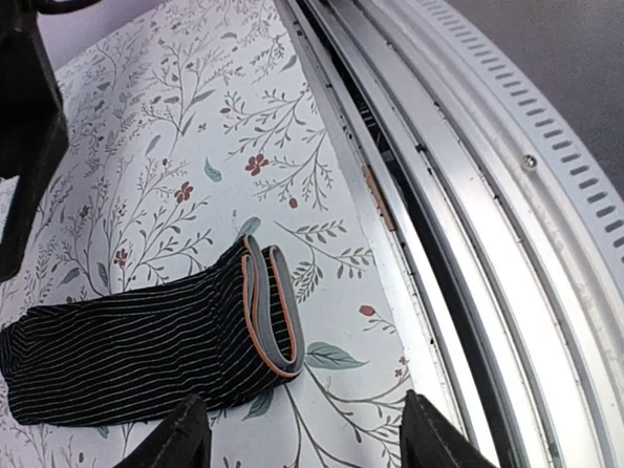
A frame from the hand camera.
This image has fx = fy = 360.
Input: What's the spacing between the jaw tips and the grey waistband at 273,313, in cm? Format: JSON
Output: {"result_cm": 9.2}
Input: How much more forward travel do the fingers need to be level with the underwear at 129,347, in cm? Format: JSON
Output: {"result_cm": 9.3}
Input: On which side, left or right, of the fingers is the underwear at 129,347? Format: JSON
Output: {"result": "left"}
